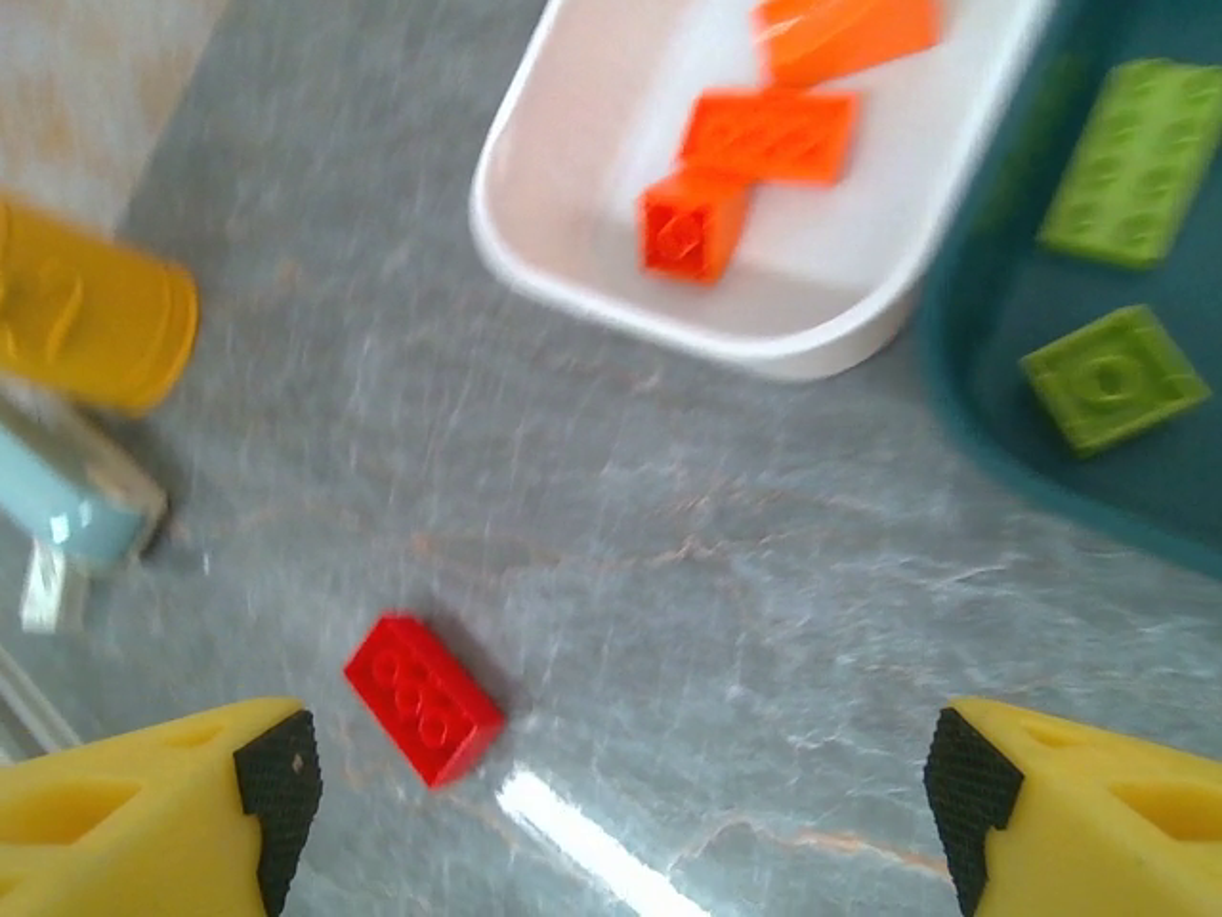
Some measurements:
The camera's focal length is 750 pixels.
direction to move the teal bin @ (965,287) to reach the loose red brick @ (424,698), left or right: left
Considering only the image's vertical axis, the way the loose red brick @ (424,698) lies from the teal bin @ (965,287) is down.
